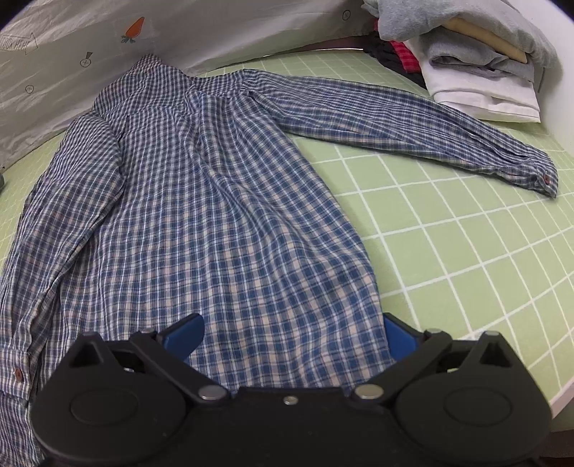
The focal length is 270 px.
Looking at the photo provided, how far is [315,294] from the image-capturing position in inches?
6.55

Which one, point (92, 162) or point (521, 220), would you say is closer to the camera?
point (521, 220)

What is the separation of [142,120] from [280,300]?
0.34 meters

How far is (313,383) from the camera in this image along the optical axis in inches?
5.53

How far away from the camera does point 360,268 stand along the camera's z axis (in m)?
0.17

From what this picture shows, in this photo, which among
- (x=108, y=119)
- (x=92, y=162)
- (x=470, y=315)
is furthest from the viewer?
(x=108, y=119)

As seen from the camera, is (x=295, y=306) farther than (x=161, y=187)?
No

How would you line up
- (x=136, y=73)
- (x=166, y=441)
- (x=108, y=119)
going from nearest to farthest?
(x=166, y=441), (x=108, y=119), (x=136, y=73)

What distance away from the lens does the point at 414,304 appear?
0.545ft

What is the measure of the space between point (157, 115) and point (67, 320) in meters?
0.29

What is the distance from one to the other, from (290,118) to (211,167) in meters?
0.10

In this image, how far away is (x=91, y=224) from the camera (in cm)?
20.9

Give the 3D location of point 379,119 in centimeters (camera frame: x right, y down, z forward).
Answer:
(10.1, -15.5, 27.9)

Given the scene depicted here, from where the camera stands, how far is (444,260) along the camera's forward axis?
0.599ft

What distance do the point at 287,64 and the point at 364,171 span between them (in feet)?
1.11

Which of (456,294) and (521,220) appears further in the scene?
(521,220)

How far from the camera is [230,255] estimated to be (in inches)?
7.67

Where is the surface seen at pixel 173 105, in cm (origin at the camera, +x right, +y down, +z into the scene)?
(-19.1, -23.1, 35.1)

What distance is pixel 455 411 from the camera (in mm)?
43

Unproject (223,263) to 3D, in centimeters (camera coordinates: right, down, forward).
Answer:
(-5.1, 1.0, 19.1)

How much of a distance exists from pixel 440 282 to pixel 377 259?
0.169ft

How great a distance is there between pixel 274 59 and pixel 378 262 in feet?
1.57

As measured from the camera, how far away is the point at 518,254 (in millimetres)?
179
